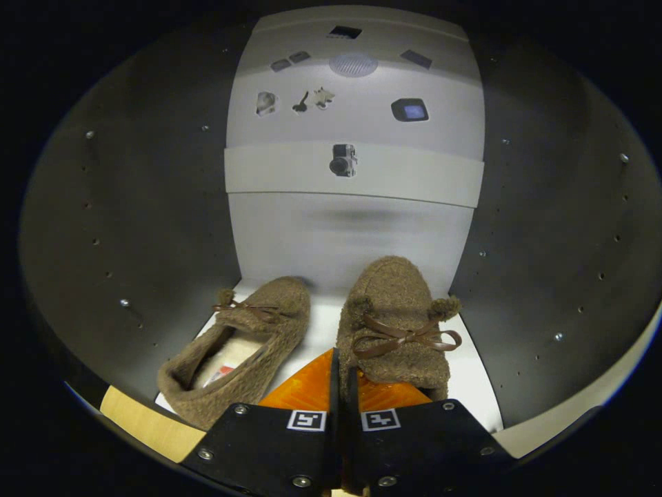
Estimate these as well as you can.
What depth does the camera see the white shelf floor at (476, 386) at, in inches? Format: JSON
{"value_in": 6}

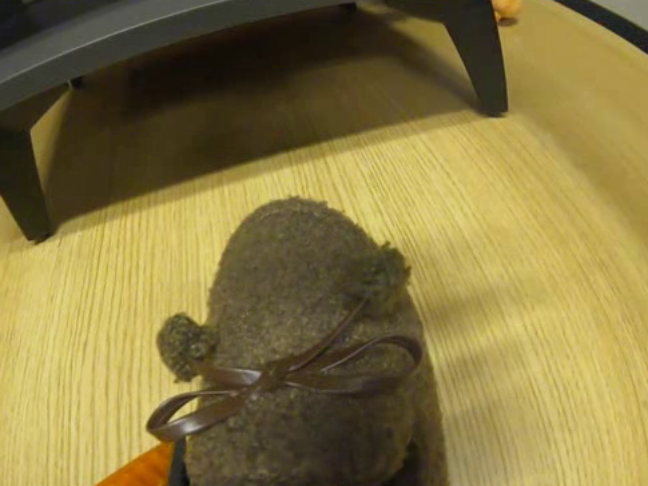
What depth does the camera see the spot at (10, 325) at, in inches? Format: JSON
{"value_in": 8}

